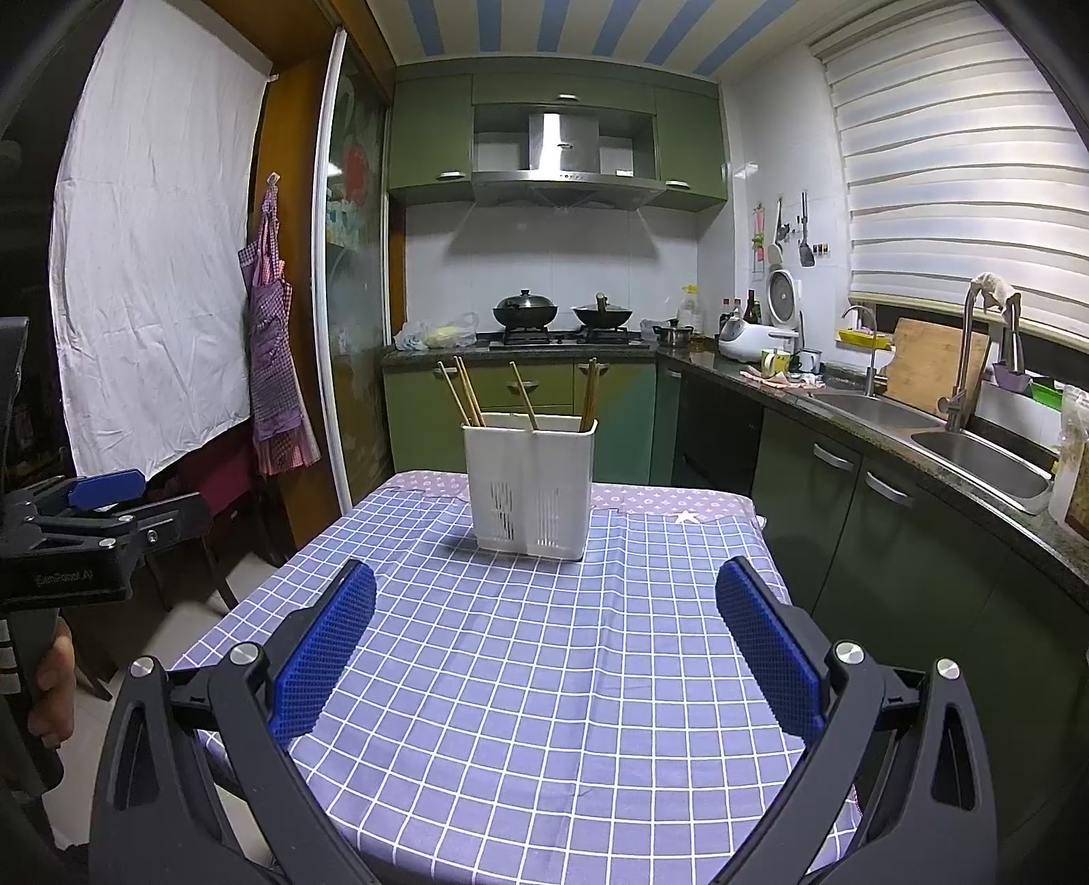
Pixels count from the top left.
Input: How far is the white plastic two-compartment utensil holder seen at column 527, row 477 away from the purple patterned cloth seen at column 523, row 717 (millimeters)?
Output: 251
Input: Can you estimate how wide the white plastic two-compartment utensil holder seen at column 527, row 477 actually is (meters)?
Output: 0.137
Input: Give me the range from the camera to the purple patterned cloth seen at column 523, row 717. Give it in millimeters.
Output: 275
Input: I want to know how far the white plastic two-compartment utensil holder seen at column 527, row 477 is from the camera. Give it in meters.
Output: 0.455
